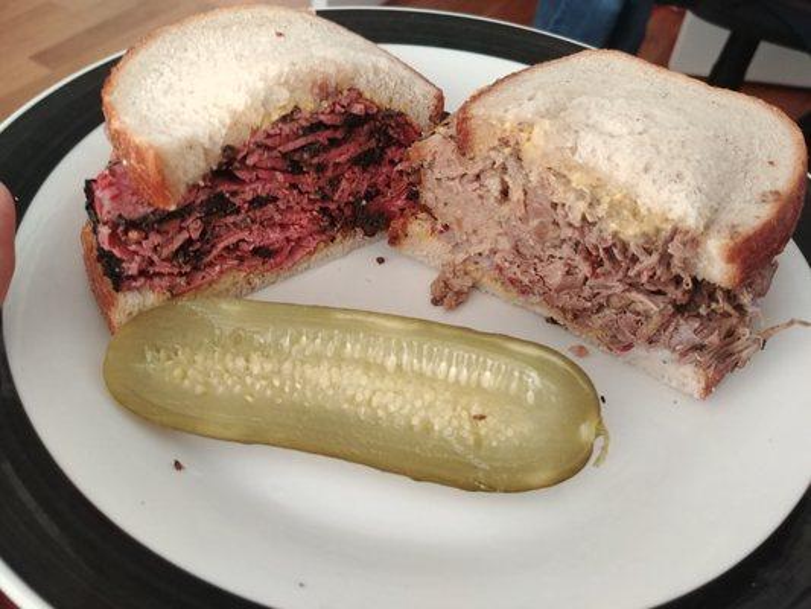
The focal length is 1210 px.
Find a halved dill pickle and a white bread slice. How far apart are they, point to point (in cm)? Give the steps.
Halved dill pickle: pixel (359, 390), depth ≈ 30.2 cm
White bread slice: pixel (655, 151), depth ≈ 33.2 cm
Offset in the image plane ≈ 10.2 cm
Depth offset = 33.2 - 30.2 = 3.0 cm
Total distance = sqrt(offset in the image plane^2 + depth offset^2) = sqrt(10.2^2 + 3.0^2) = 10.6 cm
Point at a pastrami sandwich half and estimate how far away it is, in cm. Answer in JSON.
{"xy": [615, 209], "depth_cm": 33.1}
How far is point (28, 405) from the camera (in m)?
0.305
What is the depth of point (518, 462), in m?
0.295
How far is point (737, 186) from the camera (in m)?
0.341
